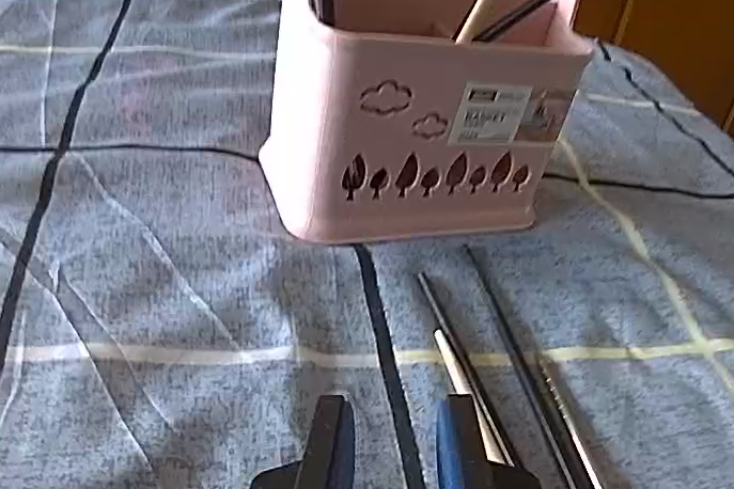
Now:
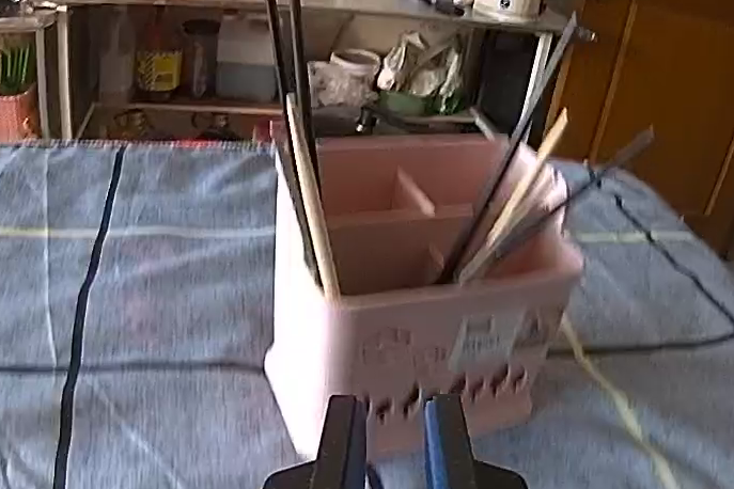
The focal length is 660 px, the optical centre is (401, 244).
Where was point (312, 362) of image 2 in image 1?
[308, 116]
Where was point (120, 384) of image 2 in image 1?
[107, 160]
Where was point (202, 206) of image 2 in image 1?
[209, 33]
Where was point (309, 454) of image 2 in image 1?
[297, 227]
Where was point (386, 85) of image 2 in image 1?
out of view
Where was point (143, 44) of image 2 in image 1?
out of view
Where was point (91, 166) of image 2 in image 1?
out of view
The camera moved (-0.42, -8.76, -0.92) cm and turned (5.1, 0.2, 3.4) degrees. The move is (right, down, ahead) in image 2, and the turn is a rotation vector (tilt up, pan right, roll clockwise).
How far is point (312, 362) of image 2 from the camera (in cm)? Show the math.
In image 1: (308, 116)
Lens distortion: small
With the camera's turn undone = (308, 116) rotated by (-5.1, -0.2, -3.4) degrees = (301, 182)
Disparity in y = 182 - 362 = -180 px
Pixels from centre = 182 - 244 = -62 px
Depth = (focal length * move down - pixels from centre * move ahead) / disparity = (660 * (-8.76) - (-62) * (-0.92)) / (-180) = (-5781.6 - 57.04) / (-180) = -5838.64 / (-180) = 32.4 cm
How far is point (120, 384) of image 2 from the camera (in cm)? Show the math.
In image 1: (107, 160)
Lens distortion: too large to triangulate
Estimated depth ~ 34.8 cm
